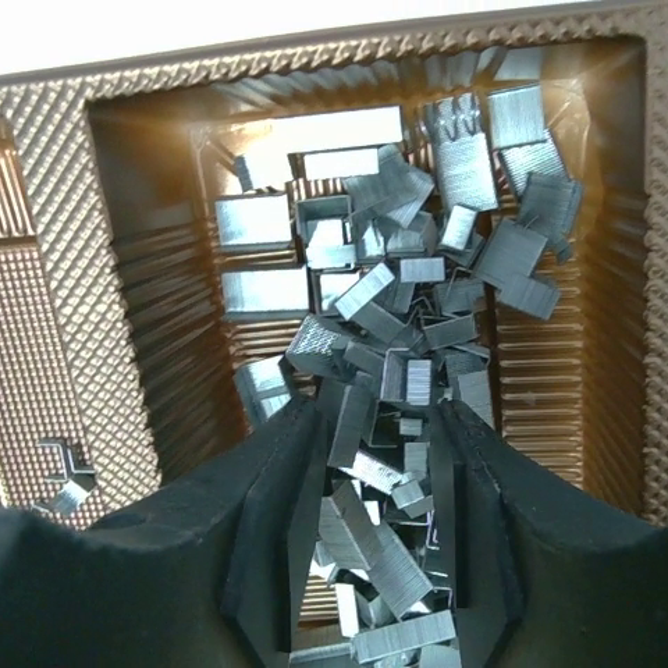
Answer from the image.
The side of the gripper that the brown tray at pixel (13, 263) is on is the left.
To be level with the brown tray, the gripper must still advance 38 millimetres.
